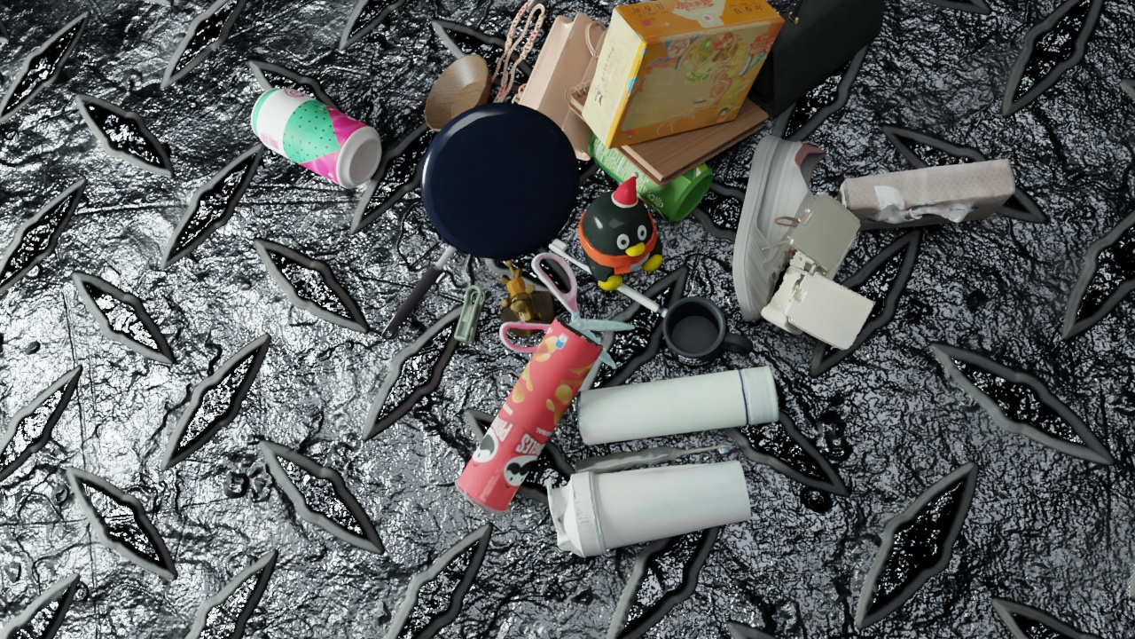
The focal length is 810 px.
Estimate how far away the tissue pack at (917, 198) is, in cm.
94.0
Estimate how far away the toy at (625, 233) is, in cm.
98.7
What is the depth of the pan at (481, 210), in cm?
102.5
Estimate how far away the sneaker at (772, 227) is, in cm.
96.4
